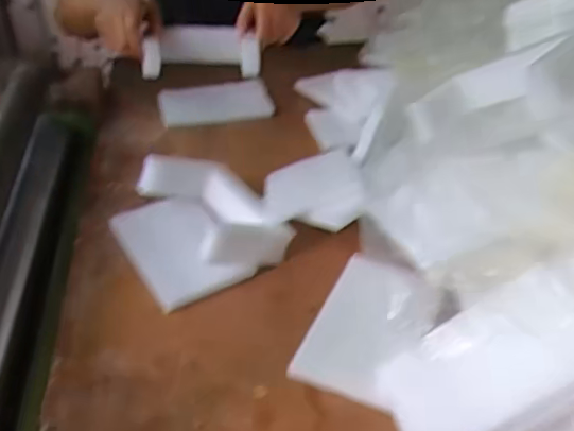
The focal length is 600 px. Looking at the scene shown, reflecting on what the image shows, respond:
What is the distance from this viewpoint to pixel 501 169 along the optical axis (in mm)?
562

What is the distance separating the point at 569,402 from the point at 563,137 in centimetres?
21.3

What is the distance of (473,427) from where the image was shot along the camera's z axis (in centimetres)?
46.8

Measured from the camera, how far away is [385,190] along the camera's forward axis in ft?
2.082

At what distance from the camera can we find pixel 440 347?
512 mm

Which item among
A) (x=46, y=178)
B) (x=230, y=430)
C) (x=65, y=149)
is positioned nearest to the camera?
(x=230, y=430)

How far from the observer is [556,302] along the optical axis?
1.541 feet

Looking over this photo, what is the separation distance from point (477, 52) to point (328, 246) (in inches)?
20.71

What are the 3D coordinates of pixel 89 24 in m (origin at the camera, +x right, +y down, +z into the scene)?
(-0.356, -0.344, 1.091)

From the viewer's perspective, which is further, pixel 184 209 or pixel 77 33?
pixel 77 33

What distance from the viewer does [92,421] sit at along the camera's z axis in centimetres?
53.3

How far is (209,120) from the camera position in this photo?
0.961 meters

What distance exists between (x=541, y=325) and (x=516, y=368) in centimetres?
3.9

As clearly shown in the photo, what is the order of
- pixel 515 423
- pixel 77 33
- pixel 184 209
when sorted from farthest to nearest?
1. pixel 77 33
2. pixel 184 209
3. pixel 515 423

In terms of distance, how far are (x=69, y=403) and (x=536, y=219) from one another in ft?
1.448

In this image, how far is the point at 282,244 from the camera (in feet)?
2.240

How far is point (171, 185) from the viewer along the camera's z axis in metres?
0.744

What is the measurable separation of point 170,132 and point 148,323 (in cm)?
40.7

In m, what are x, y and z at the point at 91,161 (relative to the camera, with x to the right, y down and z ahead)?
(-0.291, -0.080, 0.901)

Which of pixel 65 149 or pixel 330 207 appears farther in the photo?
pixel 65 149

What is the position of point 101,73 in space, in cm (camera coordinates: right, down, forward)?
(-32.7, -25.0, 106.6)

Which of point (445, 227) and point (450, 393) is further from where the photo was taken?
point (445, 227)

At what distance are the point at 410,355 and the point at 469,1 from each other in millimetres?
782
